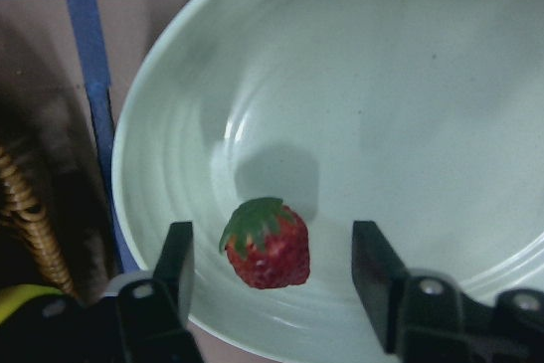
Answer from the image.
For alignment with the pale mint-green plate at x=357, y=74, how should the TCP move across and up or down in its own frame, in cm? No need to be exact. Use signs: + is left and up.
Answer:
[-3, 6]
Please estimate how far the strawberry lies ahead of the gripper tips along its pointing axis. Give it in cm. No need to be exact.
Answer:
1
